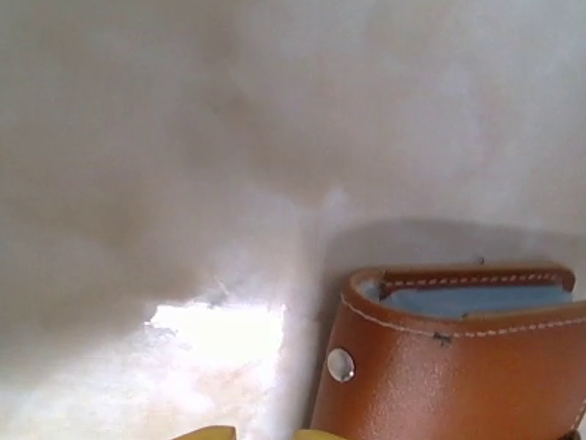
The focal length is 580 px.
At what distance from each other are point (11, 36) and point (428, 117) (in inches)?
3.04

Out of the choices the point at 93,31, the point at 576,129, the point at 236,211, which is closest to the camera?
the point at 93,31

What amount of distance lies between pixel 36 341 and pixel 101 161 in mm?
35

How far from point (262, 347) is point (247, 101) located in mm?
51

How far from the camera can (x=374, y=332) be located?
109mm

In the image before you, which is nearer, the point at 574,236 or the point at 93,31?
the point at 93,31

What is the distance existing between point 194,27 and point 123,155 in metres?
0.024

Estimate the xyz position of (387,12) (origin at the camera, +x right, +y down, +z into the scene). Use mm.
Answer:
(17, -37, 107)

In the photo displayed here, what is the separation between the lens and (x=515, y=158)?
133mm

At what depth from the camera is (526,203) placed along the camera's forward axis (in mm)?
140

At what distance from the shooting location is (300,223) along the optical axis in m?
0.115

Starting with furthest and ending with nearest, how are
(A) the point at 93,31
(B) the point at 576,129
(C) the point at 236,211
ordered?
(B) the point at 576,129 → (C) the point at 236,211 → (A) the point at 93,31

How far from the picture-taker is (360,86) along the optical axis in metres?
0.110

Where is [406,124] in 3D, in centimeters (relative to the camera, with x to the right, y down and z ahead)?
(2.2, -1.9, 11.8)

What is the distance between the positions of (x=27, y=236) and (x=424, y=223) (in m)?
0.081

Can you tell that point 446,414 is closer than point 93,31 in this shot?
No

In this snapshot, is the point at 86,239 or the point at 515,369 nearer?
the point at 86,239

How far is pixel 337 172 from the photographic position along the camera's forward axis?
0.114 metres

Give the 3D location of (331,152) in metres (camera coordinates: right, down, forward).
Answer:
(0.007, -0.013, 0.112)

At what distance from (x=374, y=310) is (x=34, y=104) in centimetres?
6.8

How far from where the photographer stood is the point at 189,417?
4.71 inches

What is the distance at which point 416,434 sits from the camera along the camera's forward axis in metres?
0.117

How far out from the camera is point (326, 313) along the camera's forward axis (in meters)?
0.126
